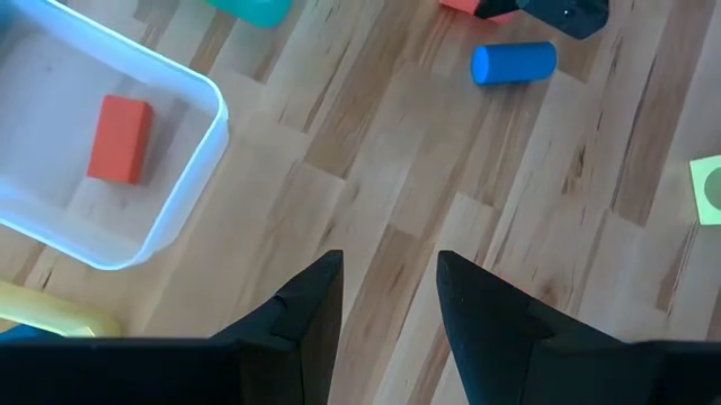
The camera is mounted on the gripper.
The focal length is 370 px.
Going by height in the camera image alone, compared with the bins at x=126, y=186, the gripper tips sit lower.
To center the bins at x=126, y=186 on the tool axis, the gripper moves 18.6 cm to the left and 2.2 cm down.
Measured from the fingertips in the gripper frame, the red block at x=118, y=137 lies 18.2 cm to the left, 1.4 cm up and 15.8 cm forward.
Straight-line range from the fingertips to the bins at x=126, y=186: 24.6 cm.
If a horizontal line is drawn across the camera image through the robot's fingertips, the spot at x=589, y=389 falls below it.
